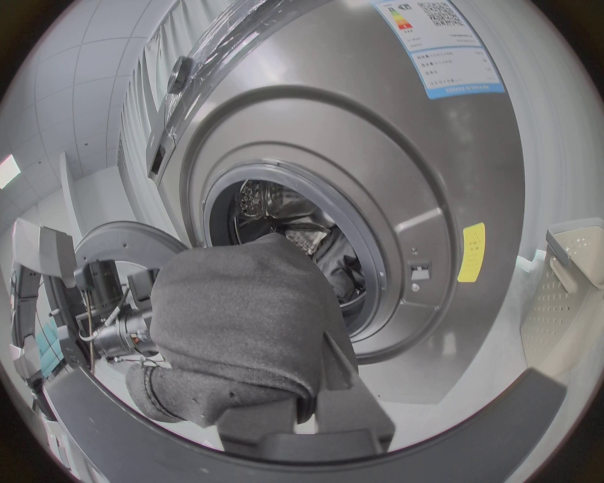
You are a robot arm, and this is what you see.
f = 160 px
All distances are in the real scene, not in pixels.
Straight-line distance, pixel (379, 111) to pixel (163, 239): 0.407 meters.
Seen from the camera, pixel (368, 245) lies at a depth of 0.144 meters.
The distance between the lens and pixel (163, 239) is 0.280 meters.
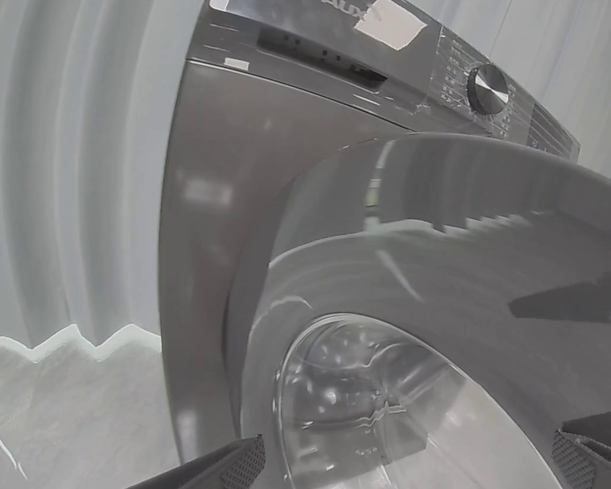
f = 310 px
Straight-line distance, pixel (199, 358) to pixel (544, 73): 1.437 meters.
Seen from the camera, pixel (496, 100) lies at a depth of 0.292 meters.
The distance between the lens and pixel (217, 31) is 0.226 meters.
